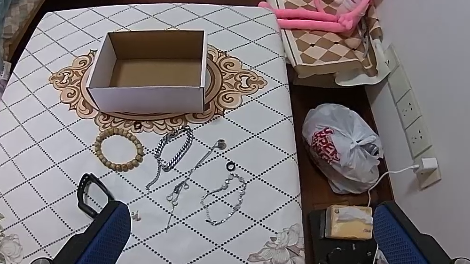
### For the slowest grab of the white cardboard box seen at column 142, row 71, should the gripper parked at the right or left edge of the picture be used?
right

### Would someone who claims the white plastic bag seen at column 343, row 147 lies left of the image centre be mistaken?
yes

